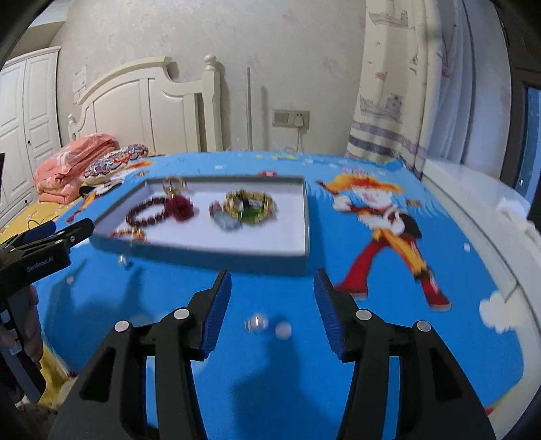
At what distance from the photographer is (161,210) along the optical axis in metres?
0.29

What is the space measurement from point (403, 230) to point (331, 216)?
0.353 feet

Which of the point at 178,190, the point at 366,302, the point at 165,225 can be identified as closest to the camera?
the point at 366,302

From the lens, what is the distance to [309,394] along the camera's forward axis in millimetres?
102

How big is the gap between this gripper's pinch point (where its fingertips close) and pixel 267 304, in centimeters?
5.0

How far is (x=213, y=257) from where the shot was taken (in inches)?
7.20

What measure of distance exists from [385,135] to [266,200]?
545 mm

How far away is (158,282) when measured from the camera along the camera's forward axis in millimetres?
182

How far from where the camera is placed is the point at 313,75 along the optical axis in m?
0.77

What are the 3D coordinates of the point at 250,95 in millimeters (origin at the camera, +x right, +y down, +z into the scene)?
(-99, -579, 810)

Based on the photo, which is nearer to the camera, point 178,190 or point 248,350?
point 248,350

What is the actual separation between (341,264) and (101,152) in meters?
1.45

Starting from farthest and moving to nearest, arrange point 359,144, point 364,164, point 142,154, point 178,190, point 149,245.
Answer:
1. point 142,154
2. point 359,144
3. point 364,164
4. point 178,190
5. point 149,245

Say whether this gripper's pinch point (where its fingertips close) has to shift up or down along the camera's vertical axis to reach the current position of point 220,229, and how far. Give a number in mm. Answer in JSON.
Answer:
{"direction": "up", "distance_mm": 29}

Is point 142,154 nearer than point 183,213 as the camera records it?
No

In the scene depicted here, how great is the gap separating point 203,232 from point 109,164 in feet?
2.66

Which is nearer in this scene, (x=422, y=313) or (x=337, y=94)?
(x=422, y=313)

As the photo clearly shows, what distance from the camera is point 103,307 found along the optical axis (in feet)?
0.48

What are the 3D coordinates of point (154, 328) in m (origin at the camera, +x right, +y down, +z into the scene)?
(-0.045, 0.040, 0.064)

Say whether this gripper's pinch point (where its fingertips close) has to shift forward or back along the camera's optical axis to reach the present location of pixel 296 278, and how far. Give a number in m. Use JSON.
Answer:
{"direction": "forward", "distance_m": 0.061}

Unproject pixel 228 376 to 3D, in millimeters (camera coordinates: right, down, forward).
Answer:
(-30, 105, 114)

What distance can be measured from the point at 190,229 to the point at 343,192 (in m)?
0.25

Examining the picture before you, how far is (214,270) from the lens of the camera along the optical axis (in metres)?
0.20

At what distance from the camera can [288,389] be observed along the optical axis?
0.349ft

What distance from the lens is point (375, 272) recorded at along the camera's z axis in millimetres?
192

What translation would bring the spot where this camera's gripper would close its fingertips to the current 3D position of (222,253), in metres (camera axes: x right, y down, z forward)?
(-0.044, -0.011, 0.049)

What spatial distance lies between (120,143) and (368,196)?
1483 millimetres
